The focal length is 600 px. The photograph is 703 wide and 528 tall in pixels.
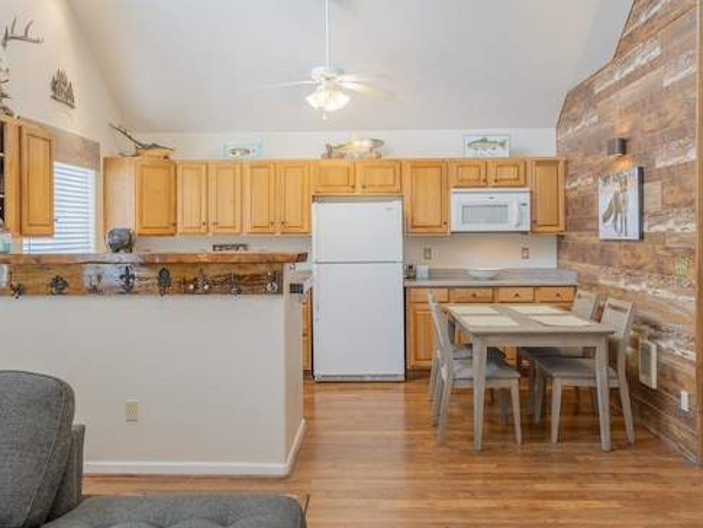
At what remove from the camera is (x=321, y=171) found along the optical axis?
5.82 metres

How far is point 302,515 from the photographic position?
176 cm

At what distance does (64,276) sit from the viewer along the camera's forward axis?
3183 mm

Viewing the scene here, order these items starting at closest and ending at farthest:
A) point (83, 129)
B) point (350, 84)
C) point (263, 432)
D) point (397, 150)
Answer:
point (263, 432) < point (350, 84) < point (83, 129) < point (397, 150)

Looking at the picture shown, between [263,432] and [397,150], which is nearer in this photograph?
[263,432]

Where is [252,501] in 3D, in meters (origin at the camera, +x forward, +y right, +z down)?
(1.78, -0.30, 0.71)

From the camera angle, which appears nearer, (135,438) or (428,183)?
(135,438)

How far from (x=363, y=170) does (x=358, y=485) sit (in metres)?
3.43

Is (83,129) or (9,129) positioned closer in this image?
(9,129)

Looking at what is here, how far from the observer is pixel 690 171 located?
11.2ft

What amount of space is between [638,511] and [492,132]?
415 centimetres

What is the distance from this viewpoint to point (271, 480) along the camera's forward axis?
317 centimetres

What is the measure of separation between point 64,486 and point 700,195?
11.0 ft

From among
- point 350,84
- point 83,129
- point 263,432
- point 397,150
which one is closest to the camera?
point 263,432

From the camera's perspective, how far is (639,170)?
4.03m

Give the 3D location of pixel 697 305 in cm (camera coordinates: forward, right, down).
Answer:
(334, 193, 23)

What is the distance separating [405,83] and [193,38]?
194 cm

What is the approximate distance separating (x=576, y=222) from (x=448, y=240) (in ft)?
4.12

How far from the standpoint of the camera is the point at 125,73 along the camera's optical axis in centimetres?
553

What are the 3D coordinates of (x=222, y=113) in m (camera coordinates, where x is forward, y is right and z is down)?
(5.97, -1.29, -1.50)

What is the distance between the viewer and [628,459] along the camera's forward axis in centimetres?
346

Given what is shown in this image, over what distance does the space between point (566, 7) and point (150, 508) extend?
4.77m

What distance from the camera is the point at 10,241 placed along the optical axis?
11.0 ft
